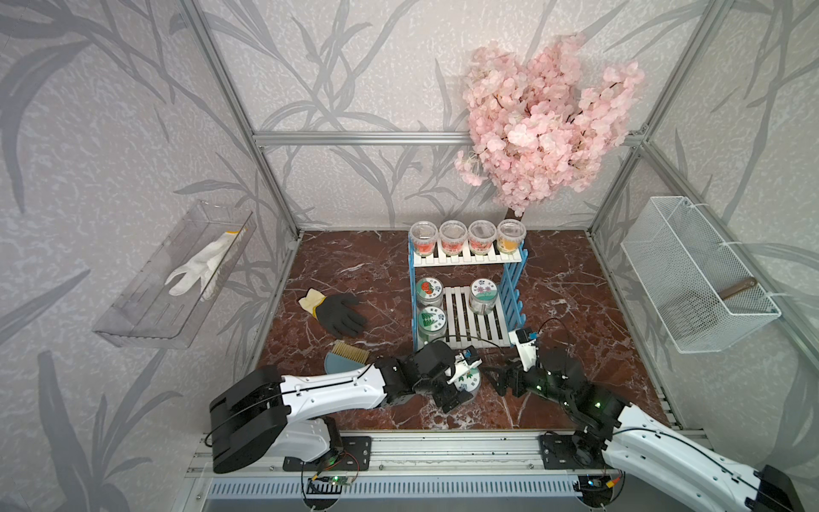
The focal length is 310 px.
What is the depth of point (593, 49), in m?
0.806
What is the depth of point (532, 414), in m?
0.813
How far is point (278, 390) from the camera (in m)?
0.455
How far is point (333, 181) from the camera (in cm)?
110.2
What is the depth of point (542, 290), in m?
1.053
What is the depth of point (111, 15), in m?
0.564
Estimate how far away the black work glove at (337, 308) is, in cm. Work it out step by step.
Endpoints: (323, 324), (351, 293)
Actual size ≈ 13.2 cm
Apparent size = sqrt((351 - 323)^2 + (324 - 293)^2) = 42 px
Depth = focal length * actual size / apparent size = 310 * 13.2 / 42 = 97.4 cm
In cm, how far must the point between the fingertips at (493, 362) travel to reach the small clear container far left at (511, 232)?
33.0
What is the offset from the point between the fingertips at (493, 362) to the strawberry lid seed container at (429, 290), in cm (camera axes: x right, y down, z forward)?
-16.1, -16.7, 13.8
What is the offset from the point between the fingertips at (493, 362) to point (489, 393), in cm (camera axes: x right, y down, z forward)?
-0.1, 9.9, 4.9
